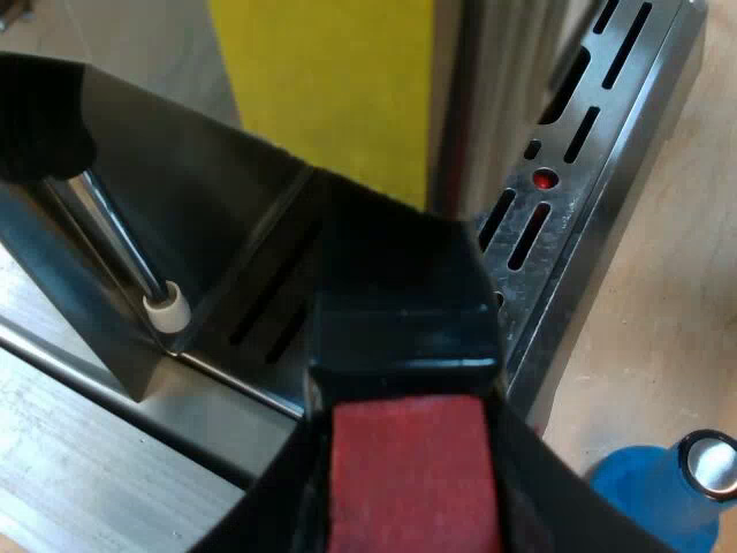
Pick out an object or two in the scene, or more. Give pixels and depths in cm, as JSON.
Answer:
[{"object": "handle", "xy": [403, 334], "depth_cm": 9.1}, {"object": "tabletop", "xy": [668, 323], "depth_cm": 32.7}, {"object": "drip tray", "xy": [576, 173], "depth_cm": 29.9}, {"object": "blue tamper", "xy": [668, 495], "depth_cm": 23.7}]

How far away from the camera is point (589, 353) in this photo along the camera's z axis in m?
0.319

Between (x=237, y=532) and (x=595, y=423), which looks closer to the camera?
(x=237, y=532)

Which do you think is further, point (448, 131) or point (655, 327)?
point (655, 327)

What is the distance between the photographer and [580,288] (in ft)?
0.903

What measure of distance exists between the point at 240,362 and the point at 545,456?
17.6cm

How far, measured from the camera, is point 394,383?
90 millimetres

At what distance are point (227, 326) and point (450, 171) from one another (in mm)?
197

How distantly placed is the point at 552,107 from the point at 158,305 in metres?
0.199

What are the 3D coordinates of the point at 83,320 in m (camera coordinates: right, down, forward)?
(-0.088, 0.008, 0.211)

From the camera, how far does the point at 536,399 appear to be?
254mm

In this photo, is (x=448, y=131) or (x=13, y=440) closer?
(x=448, y=131)

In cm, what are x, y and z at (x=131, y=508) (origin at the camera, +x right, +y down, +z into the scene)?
(-8.1, 7.1, 23.3)

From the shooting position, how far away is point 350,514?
8.4 centimetres

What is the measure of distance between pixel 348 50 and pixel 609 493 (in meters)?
0.245

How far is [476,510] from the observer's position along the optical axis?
0.280 ft

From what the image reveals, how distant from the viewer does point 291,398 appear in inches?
9.70

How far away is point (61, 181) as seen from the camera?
0.169 metres
